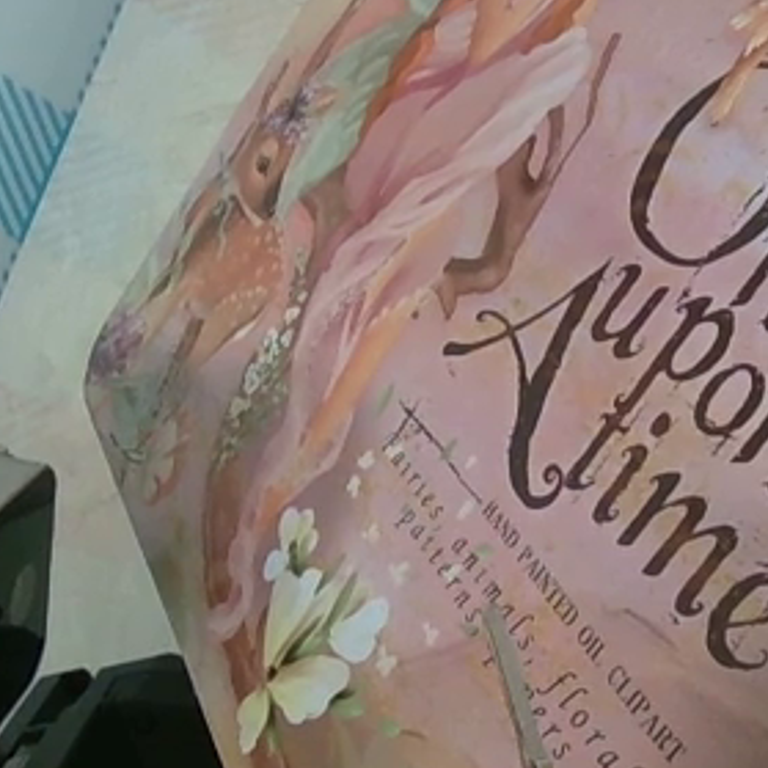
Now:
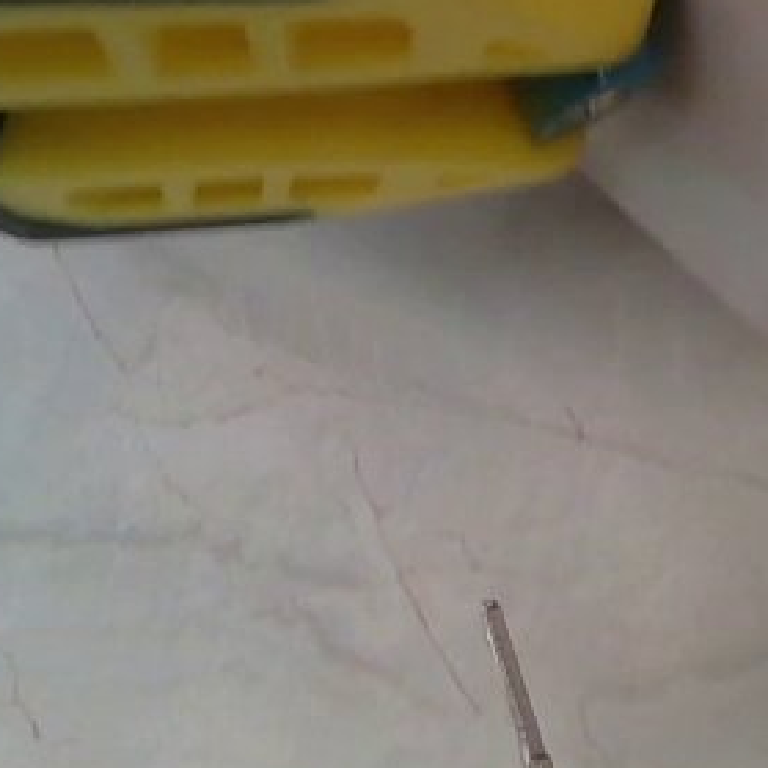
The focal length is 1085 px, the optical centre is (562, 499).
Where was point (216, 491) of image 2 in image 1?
out of view
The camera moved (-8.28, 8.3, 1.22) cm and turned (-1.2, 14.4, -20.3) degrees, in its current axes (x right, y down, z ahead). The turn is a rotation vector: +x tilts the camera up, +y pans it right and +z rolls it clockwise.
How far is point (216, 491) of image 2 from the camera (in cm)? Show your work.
Same point in image 1: out of view, so can't triangulate
Depth by eye ≈ 21.3 cm
